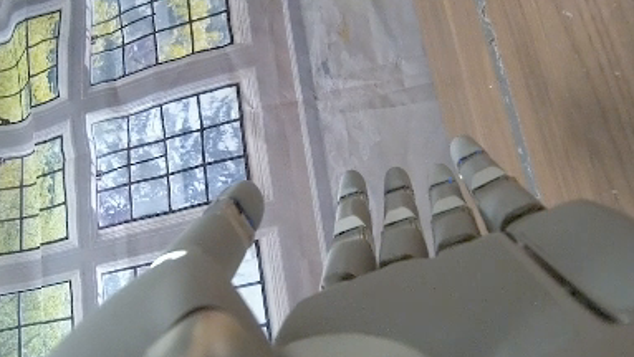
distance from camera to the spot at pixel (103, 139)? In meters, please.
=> 0.636 m.
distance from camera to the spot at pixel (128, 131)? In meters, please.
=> 0.623 m.
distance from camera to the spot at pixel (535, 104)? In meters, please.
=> 0.228 m.
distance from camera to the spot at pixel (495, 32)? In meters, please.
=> 0.265 m.
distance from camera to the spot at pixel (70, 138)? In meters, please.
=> 0.657 m.
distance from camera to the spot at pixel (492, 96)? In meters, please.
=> 0.301 m.
